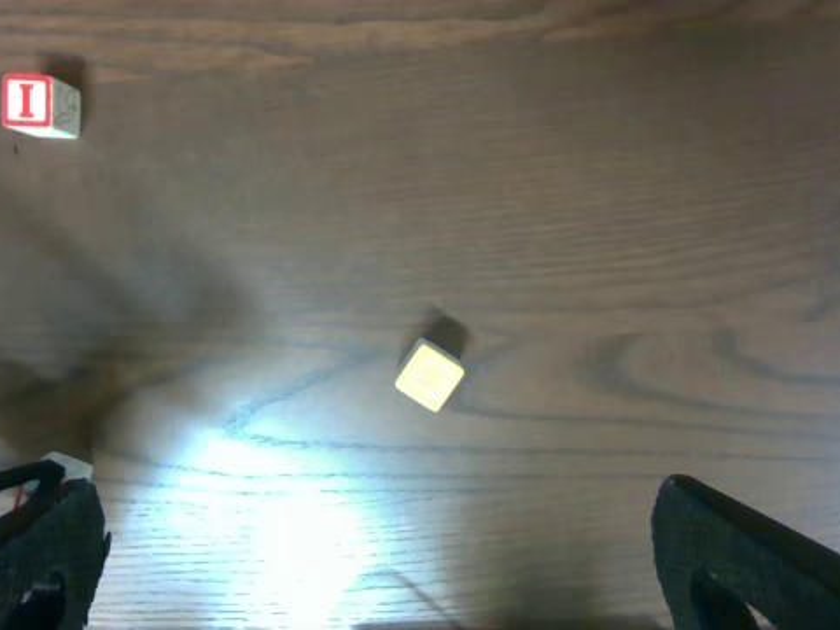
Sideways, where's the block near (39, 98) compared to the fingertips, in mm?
193mm to the left
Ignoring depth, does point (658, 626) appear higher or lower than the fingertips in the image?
lower
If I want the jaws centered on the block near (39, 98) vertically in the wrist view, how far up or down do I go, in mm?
49mm up
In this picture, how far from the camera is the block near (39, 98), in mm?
324mm
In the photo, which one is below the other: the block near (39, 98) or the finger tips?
the finger tips
